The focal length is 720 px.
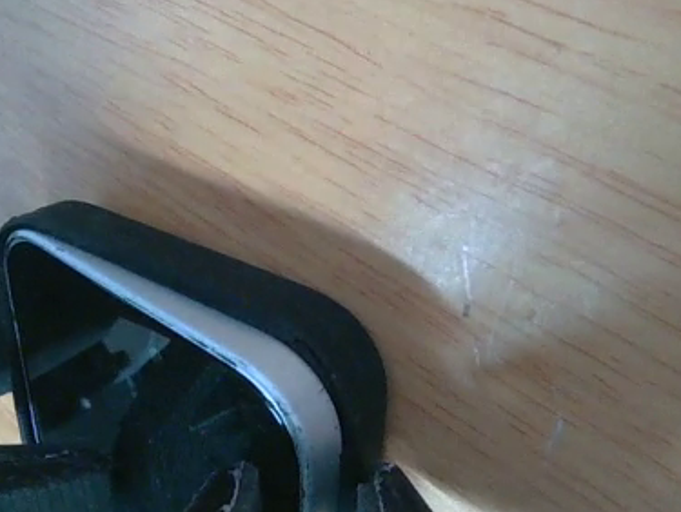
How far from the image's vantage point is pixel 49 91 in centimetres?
12.3

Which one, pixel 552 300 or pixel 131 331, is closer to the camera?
pixel 552 300

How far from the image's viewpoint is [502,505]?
0.10m

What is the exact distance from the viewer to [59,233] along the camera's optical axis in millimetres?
113

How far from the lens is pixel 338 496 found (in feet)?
0.31

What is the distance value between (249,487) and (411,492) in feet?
0.06

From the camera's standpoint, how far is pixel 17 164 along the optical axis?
0.449ft

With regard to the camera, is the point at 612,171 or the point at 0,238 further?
the point at 0,238

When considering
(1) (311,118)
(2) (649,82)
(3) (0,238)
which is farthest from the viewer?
(3) (0,238)

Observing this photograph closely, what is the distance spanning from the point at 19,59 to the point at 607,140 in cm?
10.3

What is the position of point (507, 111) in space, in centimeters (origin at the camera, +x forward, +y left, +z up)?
(7.7, -1.8, 1.6)

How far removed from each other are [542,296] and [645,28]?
0.100 feet

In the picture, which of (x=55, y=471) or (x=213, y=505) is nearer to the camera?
(x=213, y=505)

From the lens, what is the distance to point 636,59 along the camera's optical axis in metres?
0.07

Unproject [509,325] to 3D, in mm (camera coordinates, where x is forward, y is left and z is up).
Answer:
(86, -20, -8)

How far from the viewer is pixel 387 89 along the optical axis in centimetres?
8.5

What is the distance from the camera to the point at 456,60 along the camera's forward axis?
0.08 m

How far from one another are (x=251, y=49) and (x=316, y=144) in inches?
0.61

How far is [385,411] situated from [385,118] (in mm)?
40

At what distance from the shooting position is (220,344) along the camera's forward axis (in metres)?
0.09

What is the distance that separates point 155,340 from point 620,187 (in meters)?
0.07

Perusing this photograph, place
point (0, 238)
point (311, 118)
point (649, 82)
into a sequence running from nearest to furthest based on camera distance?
point (649, 82) < point (311, 118) < point (0, 238)

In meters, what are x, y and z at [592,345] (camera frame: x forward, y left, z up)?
(0.081, -0.028, -0.010)
